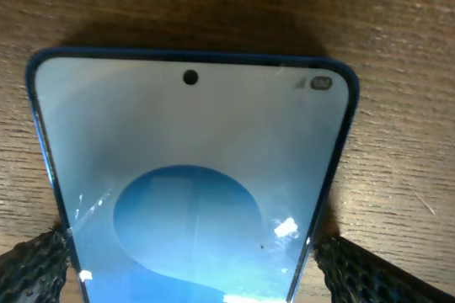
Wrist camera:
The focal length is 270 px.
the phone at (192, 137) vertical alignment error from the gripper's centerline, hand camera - 46 millimetres up
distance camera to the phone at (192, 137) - 66 millimetres
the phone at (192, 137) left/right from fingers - 1 millimetre left
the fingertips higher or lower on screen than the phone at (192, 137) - lower
